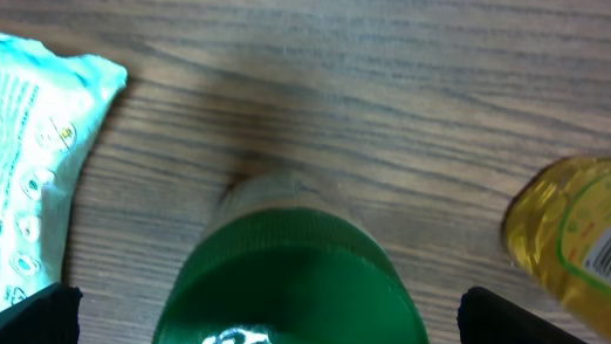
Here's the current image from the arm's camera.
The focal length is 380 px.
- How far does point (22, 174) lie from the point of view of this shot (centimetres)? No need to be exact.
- Around 13 cm.
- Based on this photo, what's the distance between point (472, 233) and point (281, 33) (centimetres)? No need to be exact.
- It's about 12 cm.
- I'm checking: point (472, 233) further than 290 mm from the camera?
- No
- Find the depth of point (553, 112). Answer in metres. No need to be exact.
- 0.17 m or so.
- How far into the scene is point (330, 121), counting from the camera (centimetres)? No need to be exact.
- Roughly 16 cm.
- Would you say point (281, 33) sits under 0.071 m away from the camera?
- No
